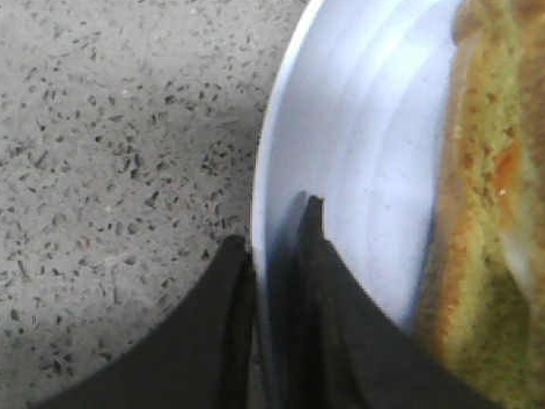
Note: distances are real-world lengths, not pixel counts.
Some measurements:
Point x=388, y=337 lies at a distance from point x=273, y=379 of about 1.7 inches.
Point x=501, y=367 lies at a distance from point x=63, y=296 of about 4.1 inches.
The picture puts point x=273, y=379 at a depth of 4.7 inches.
